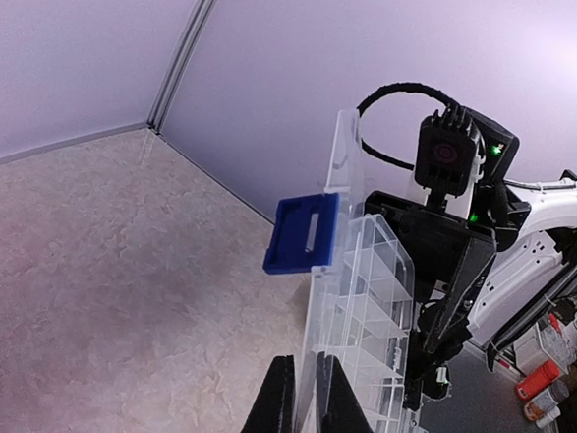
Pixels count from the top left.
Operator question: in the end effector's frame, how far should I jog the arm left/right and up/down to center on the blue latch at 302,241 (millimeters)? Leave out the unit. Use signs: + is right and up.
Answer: [-1, 34]
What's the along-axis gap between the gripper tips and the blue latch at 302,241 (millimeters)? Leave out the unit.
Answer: 18
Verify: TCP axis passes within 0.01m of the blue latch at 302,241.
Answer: No.
